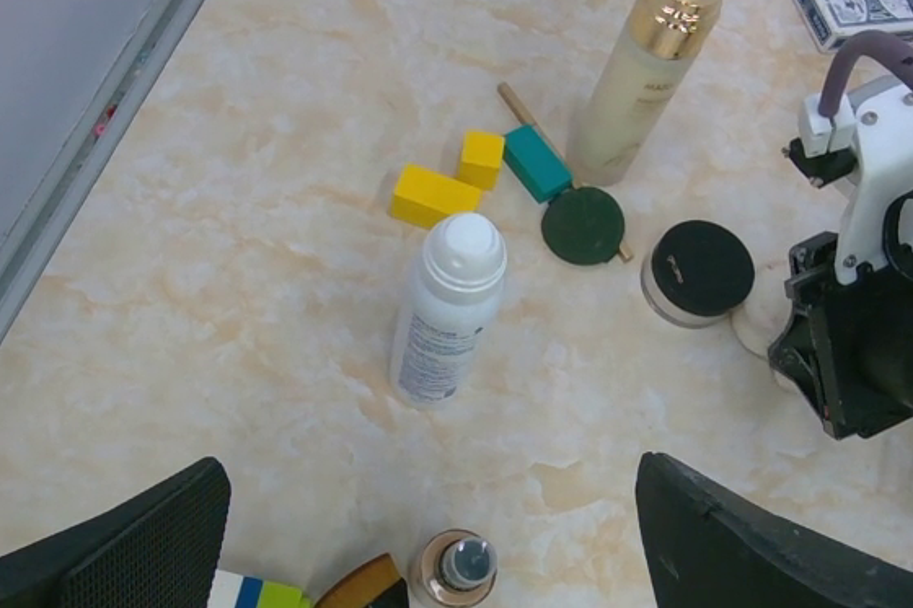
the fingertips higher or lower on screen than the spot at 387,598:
Higher.
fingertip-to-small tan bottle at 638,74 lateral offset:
110 mm right.
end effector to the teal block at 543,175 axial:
311 mm.
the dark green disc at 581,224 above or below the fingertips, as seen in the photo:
Above.
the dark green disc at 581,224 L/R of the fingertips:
Right.
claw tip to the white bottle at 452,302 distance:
142 mm.
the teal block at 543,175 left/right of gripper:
Right.
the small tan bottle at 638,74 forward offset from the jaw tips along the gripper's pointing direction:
289 mm.
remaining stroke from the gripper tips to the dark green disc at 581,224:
284 mm.
